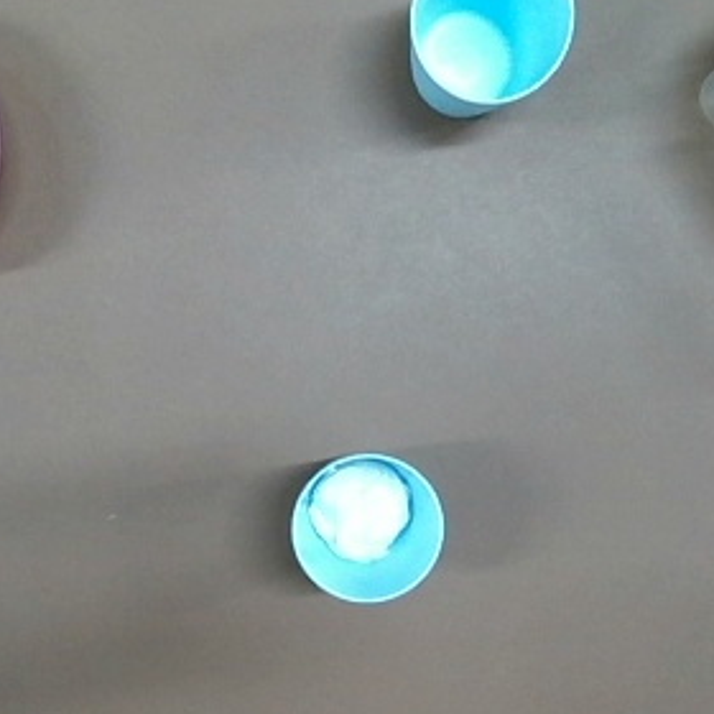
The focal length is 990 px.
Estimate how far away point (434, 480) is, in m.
0.58
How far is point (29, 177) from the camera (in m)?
0.55
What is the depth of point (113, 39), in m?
0.54
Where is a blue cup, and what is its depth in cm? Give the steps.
Pixel: (401, 569)
Edges: (291, 529), (442, 529)
Size in the image = 442 − 291 = 151 px
Real size ≈ 8.5 cm
Distance from the camera = focal length × real size ÷ size in the image = 990 × 8.5 ÷ 151 = 55.7 cm
